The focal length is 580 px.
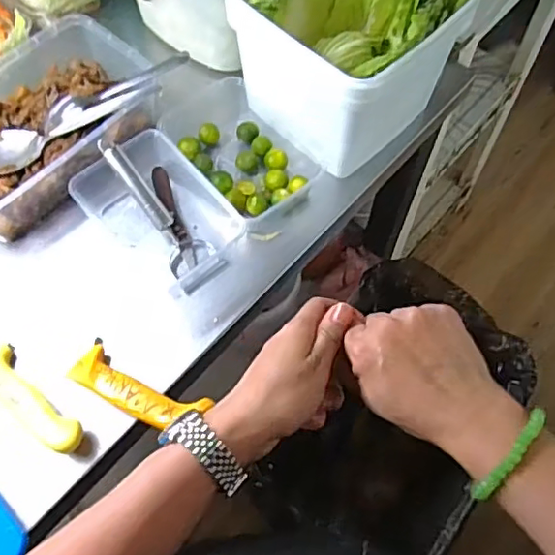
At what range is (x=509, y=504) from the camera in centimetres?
33.9

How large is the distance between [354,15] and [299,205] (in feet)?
0.728

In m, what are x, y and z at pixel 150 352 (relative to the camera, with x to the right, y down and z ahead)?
(-0.126, 0.073, 0.586)

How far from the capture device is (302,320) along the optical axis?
418 millimetres

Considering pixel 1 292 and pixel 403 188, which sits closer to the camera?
pixel 1 292

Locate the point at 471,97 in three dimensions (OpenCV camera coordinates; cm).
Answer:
(38.5, -36.0, 115.1)

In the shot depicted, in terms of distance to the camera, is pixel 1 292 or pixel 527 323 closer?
pixel 1 292

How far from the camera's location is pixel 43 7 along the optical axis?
70.5 cm

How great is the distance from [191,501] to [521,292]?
129.3 cm

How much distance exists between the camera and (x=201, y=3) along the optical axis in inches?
25.47

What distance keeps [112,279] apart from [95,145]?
14.2cm

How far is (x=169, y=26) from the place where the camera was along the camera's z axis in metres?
0.716

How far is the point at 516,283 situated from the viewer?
1.473m

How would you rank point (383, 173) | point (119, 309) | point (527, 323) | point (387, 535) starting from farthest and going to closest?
point (527, 323)
point (387, 535)
point (383, 173)
point (119, 309)

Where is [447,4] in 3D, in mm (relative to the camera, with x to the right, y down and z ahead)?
(159, -257, 541)

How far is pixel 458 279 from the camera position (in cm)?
150.5

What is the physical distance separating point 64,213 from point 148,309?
0.503ft

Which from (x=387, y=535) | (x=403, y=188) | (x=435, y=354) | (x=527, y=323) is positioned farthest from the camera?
(x=527, y=323)

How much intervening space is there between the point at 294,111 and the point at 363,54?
10.1 centimetres

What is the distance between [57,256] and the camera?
0.641 meters

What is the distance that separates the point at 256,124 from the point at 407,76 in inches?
7.34

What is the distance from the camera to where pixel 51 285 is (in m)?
0.627

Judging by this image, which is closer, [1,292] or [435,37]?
[435,37]
